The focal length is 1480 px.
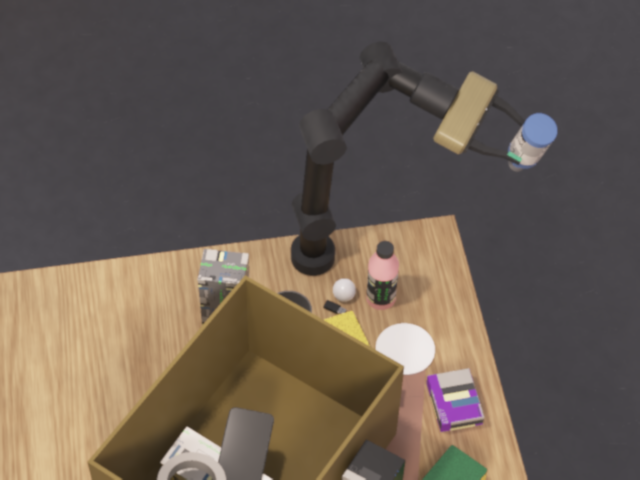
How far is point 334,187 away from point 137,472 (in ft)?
5.00

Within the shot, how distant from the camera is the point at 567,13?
162.20 inches

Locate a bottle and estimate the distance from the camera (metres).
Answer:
(532,140), 2.492 metres

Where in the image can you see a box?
(455, 400)

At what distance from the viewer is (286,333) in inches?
94.85

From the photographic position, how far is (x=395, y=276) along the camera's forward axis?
252.4 centimetres

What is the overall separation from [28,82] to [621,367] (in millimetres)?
1715

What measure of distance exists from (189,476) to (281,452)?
17.6 centimetres

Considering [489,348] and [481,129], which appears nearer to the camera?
[489,348]

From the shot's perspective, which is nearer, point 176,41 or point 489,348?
point 489,348

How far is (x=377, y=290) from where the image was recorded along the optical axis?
254.4 cm

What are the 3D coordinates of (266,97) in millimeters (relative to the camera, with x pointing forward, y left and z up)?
(3922, 142, 378)

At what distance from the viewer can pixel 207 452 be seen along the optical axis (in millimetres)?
2339

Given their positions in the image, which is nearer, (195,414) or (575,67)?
(195,414)

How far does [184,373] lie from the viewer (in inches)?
91.39

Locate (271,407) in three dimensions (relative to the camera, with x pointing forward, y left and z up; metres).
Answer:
(2.471, 0.081, -0.280)

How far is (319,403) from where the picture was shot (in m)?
2.48

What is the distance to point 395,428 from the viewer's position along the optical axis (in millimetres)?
2424

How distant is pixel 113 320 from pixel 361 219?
1.23 m
